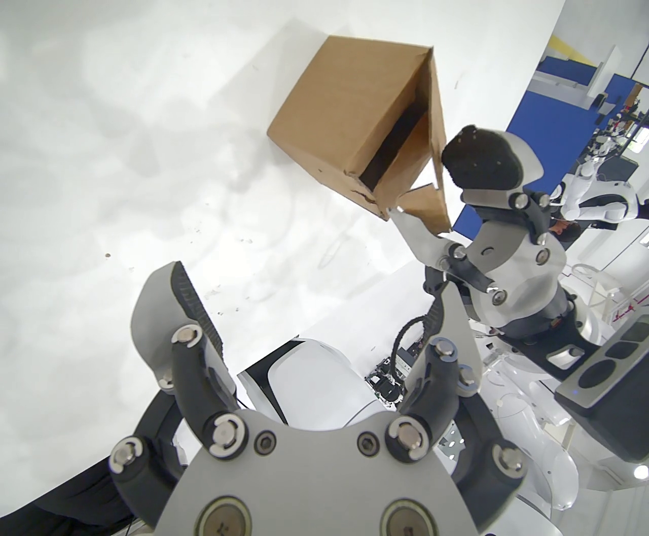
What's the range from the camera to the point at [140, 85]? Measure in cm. 11.6 cm
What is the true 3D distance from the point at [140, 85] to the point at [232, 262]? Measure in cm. 14.5 cm
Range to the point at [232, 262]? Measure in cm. 23.2 cm
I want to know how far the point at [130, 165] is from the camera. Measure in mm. 135 mm
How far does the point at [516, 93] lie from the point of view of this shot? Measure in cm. 40.7 cm
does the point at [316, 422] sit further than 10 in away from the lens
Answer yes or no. yes
